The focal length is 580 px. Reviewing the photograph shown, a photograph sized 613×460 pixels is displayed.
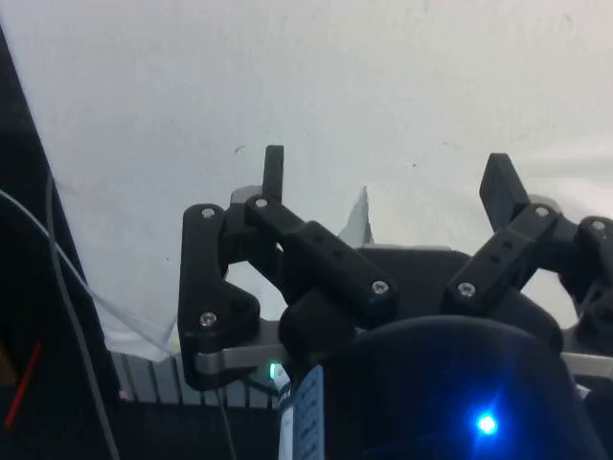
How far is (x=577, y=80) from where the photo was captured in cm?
57.8

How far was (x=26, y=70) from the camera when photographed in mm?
597

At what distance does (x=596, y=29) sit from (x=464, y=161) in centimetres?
18.1

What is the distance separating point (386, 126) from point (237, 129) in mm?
162

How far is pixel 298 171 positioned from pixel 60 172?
28.2 cm

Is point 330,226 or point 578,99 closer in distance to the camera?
point 578,99

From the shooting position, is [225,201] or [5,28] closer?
[5,28]

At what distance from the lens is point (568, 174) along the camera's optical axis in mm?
664

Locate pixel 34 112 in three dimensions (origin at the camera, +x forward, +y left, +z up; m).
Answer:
(0.634, 0.295, 0.138)

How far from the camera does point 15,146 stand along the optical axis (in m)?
0.848

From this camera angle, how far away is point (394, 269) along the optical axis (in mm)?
147

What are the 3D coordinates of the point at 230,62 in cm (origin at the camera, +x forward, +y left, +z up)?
(58.0, 7.7, 17.6)

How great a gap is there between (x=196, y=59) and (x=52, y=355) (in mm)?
796

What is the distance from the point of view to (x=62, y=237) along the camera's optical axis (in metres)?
0.778

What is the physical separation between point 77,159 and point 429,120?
402mm

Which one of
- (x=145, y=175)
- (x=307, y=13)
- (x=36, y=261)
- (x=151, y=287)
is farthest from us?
(x=36, y=261)

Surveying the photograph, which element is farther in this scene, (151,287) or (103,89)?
(151,287)

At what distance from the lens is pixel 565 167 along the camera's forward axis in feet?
2.152

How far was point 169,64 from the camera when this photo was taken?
1.920ft

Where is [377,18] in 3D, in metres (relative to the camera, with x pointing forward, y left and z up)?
(0.541, -0.064, 0.205)

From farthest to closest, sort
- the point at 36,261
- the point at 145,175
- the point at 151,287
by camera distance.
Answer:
the point at 36,261
the point at 151,287
the point at 145,175

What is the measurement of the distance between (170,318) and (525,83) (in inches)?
23.52

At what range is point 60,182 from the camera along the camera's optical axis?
2.317 ft
